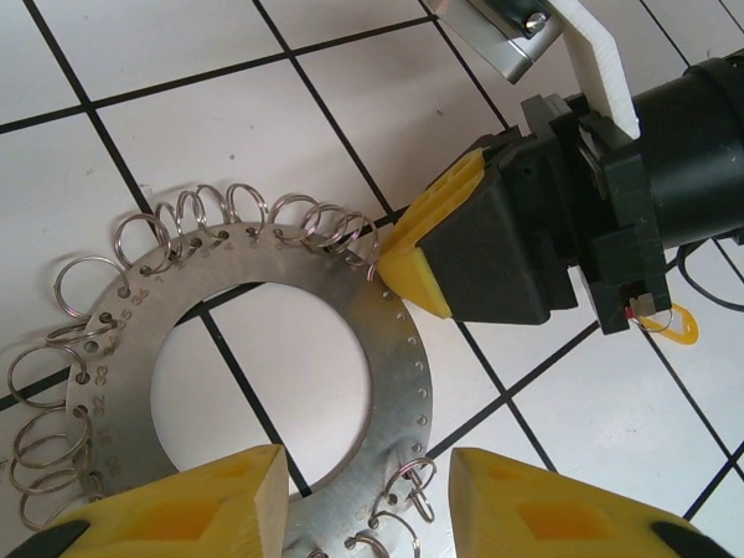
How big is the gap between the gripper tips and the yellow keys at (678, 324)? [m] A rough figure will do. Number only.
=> 0.26
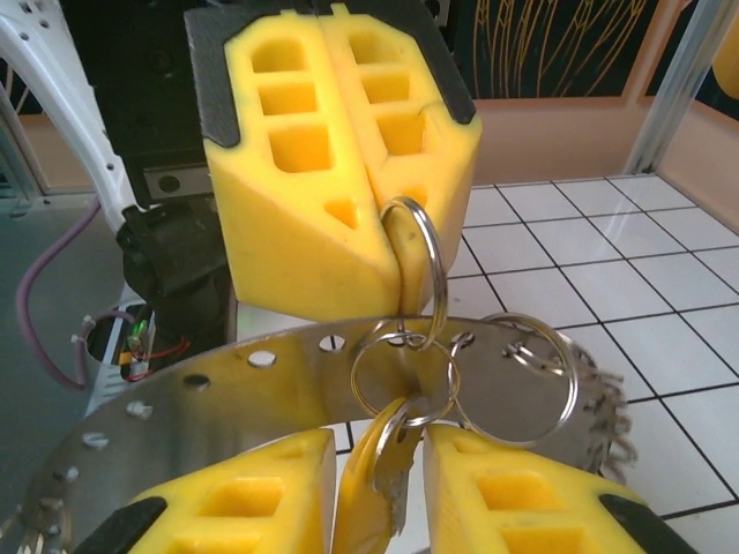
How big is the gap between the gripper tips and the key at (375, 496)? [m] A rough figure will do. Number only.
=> 0.01
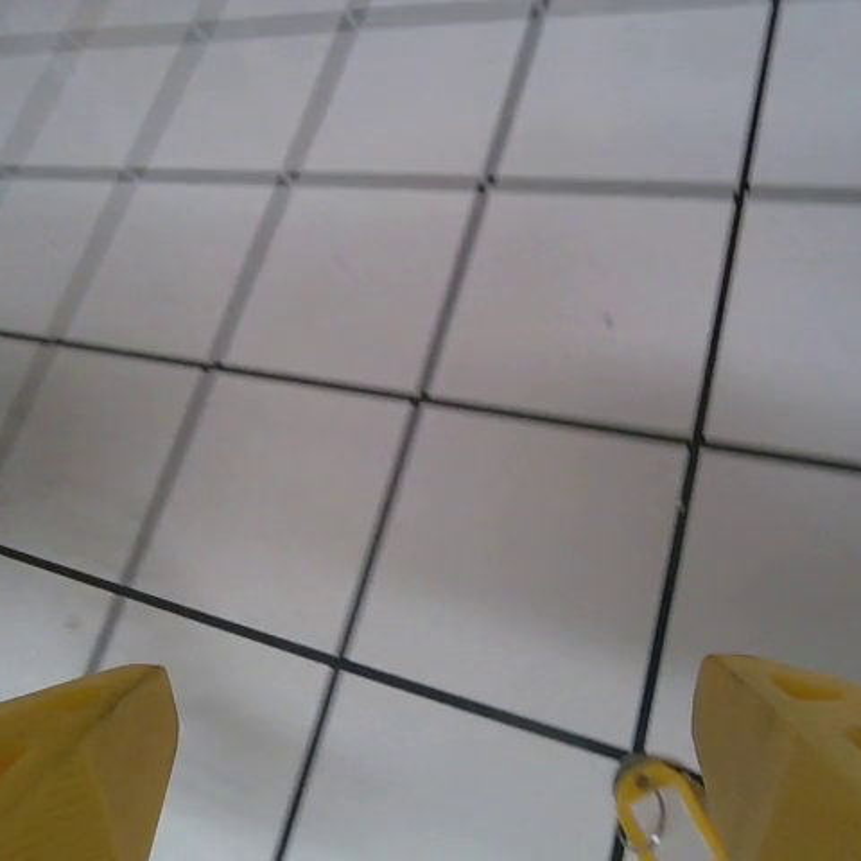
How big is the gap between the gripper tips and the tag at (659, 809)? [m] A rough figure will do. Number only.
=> 0.14
